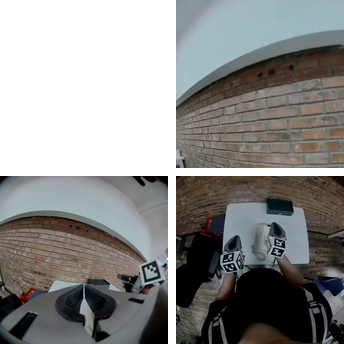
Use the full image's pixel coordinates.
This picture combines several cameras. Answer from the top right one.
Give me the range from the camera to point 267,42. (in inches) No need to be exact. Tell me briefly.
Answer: It's roughly 20 inches from the lens.
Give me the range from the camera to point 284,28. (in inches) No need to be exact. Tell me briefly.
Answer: It's roughly 19 inches from the lens.
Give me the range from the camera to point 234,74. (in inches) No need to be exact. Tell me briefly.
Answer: It's roughly 32 inches from the lens.
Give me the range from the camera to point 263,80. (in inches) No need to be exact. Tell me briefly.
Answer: It's roughly 25 inches from the lens.
